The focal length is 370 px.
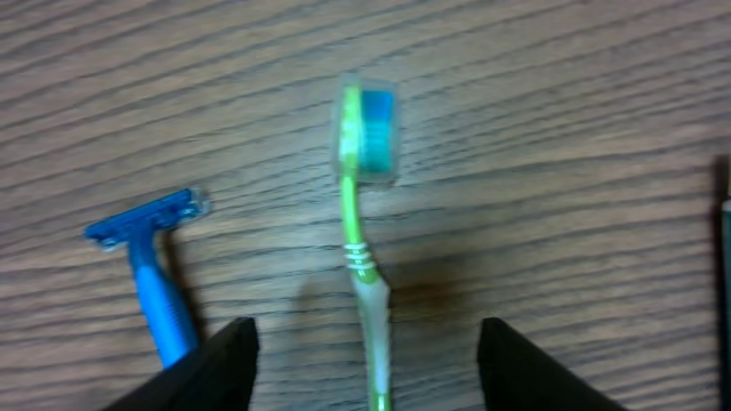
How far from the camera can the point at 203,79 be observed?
5.67 inches

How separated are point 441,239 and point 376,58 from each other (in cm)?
7.3

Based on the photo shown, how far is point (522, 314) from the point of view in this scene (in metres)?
0.134

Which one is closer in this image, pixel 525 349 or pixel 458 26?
pixel 525 349

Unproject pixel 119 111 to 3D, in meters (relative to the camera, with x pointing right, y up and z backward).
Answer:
(-0.095, 0.036, -0.144)

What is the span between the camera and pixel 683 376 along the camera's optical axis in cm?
13.0

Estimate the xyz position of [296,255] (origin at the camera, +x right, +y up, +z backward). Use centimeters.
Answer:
(-2.5, -1.9, -13.8)

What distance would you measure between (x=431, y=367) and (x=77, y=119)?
166 mm

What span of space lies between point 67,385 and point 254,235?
0.090m

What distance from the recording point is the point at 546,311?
0.133 meters

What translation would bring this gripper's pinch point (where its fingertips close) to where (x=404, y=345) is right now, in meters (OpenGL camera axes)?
(0.016, -0.017, -0.040)

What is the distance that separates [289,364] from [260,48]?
0.396 ft

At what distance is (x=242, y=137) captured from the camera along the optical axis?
5.58 inches

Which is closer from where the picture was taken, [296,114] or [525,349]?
[525,349]

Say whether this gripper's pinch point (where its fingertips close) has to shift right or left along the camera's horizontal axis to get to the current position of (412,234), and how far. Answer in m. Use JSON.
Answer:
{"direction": "right", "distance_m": 0.019}

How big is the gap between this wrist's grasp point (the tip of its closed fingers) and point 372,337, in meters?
0.040

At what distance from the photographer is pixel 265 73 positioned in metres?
0.143

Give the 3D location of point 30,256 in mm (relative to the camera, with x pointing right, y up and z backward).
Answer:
(-128, -20, -142)

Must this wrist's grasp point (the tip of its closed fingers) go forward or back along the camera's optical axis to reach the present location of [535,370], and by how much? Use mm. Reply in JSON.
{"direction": "back", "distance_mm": 30}

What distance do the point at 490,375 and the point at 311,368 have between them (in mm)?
73

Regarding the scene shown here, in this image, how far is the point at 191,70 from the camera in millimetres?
144

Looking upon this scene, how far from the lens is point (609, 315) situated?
0.434 ft

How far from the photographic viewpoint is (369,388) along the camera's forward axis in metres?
0.133

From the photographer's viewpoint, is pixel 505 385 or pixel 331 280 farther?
pixel 331 280
